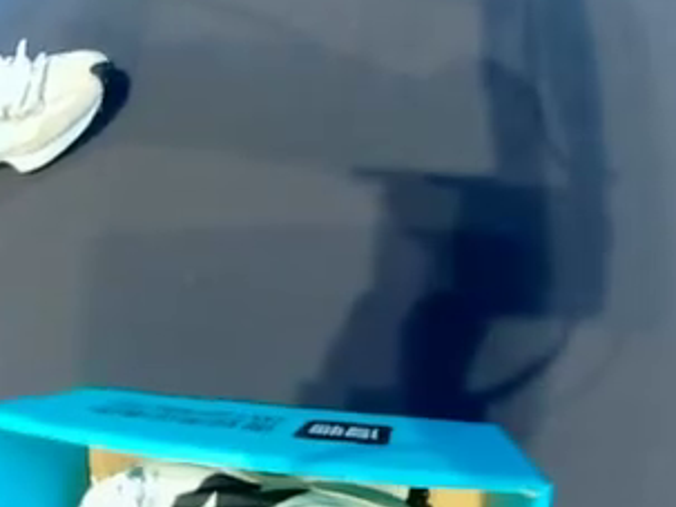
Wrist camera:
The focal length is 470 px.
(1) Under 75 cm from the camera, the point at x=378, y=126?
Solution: Yes.
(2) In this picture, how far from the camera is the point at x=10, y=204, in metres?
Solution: 0.440 m.
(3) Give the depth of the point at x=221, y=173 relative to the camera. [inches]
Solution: 15.5 in.
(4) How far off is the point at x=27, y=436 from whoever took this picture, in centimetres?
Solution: 29.6 cm.
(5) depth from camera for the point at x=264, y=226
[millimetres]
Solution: 380 mm.
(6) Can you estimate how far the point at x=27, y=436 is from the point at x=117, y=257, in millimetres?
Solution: 174 mm.
